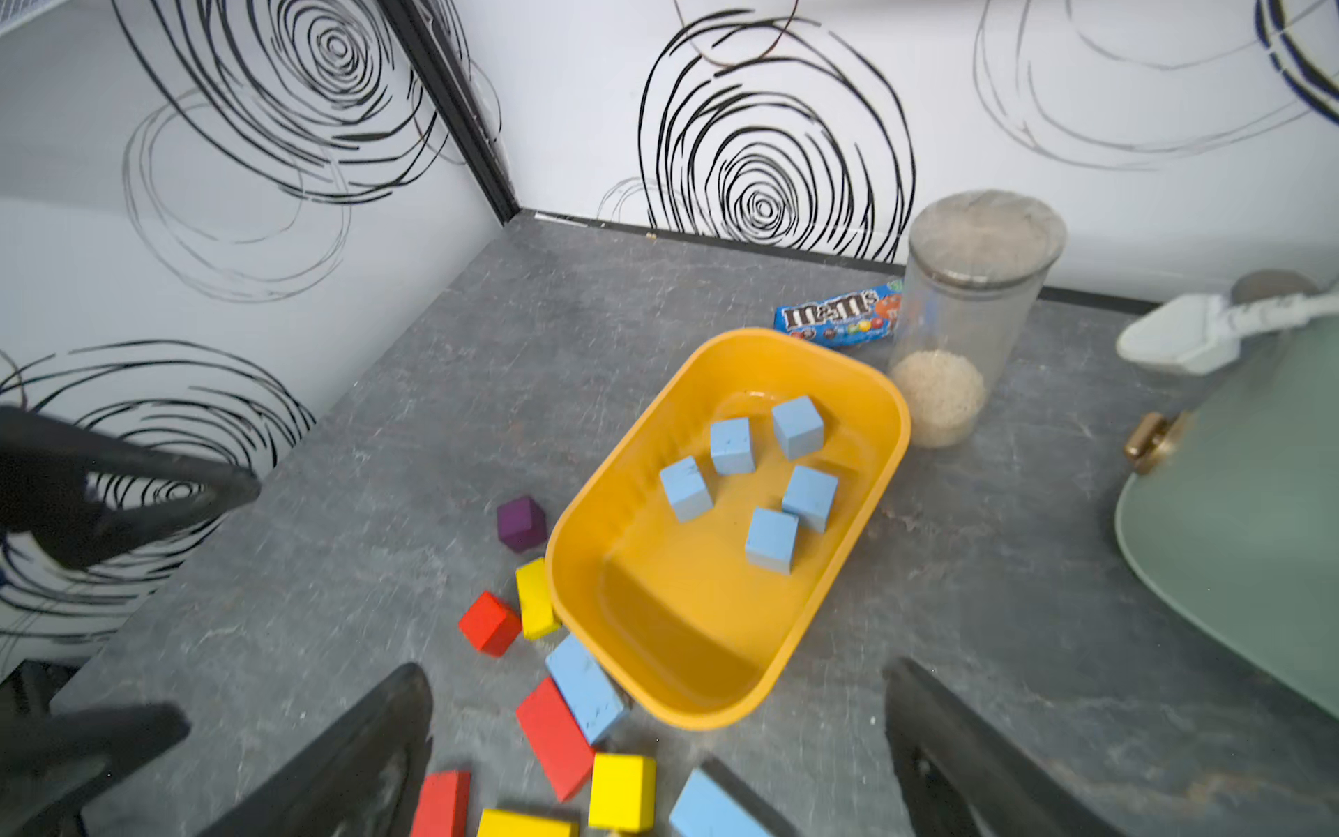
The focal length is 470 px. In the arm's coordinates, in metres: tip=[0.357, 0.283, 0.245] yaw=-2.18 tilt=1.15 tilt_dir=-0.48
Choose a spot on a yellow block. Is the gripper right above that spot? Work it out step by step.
Yellow block: at (625, 774)
Spot straight below the gripper: (760, 771)
Offset right in the picture ≈ -0.072 m
Offset up in the picture ≈ -0.003 m
Picture right, in the arm's axes = (cos(yaw), sin(yaw)) = (cos(-2.18), sin(-2.18)) = (-0.572, -0.820)
Picture up, in the arm's axes = (-sin(yaw), cos(yaw)) = (0.820, -0.572)
Move = offset right × picture right + offset up × picture up = -0.072 × (-0.572, -0.820) + (-0.003) × (0.820, -0.572) = (0.039, 0.061) m
New position = tip + move = (0.357, 0.283) + (0.039, 0.061) = (0.396, 0.344) m
Length of the move = √(0.039² + 0.061²) = 0.072 m
Lined up (within 0.02 m)? 0.072 ≥ 0.02, so no
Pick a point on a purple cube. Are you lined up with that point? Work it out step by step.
Purple cube: at (523, 530)
Spot straight below the gripper: (760, 771)
Offset right in the picture ≈ -0.163 m
Offset up in the picture ≈ 0.143 m
Picture right, in the arm's axes = (cos(yaw), sin(yaw)) = (cos(-2.18), sin(-2.18)) = (-0.572, -0.820)
Picture up, in the arm's axes = (-sin(yaw), cos(yaw)) = (0.820, -0.572)
Move = offset right × picture right + offset up × picture up = -0.163 × (-0.572, -0.820) + 0.143 × (0.820, -0.572) = (0.210, 0.052) m
New position = tip + move = (0.357, 0.283) + (0.210, 0.052) = (0.567, 0.335) m
Length of the move = √(0.210² + 0.052²) = 0.216 m
Lined up (within 0.02 m)? 0.216 ≥ 0.02, so no
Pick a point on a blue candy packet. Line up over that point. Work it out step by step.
Blue candy packet: at (853, 318)
Spot straight below the gripper: (760, 771)
Offset right in the picture ≈ 0.123 m
Offset up in the picture ≈ 0.308 m
Picture right, in the arm's axes = (cos(yaw), sin(yaw)) = (cos(-2.18), sin(-2.18)) = (-0.572, -0.820)
Picture up, in the arm's axes = (-sin(yaw), cos(yaw)) = (0.820, -0.572)
Move = offset right × picture right + offset up × picture up = 0.123 × (-0.572, -0.820) + 0.308 × (0.820, -0.572) = (0.182, -0.277) m
New position = tip + move = (0.357, 0.283) + (0.182, -0.277) = (0.539, 0.006) m
Length of the move = √(0.182² + (-0.277)²) = 0.331 m
Already lined up (within 0.02 m)? 0.331 ≥ 0.02, so no
